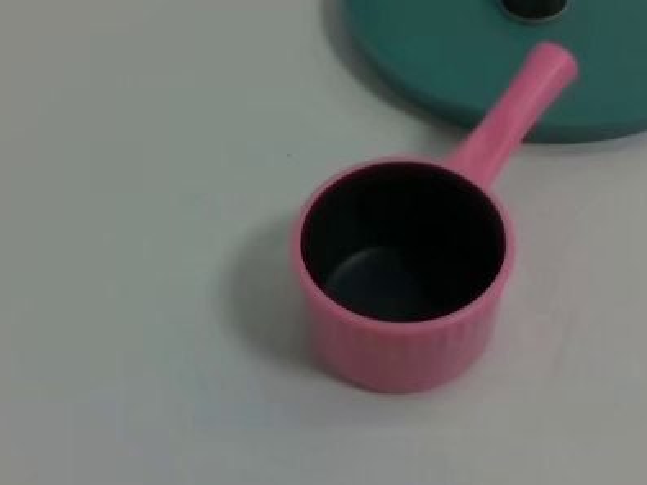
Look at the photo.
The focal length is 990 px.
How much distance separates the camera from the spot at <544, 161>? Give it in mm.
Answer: 512 mm
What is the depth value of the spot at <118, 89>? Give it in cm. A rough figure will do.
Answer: 56 cm
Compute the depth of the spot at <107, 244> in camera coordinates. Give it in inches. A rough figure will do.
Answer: 19 in
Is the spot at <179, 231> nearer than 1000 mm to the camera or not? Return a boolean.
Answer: True
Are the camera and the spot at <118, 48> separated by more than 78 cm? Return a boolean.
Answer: False
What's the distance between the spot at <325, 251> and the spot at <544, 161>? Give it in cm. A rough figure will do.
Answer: 14 cm
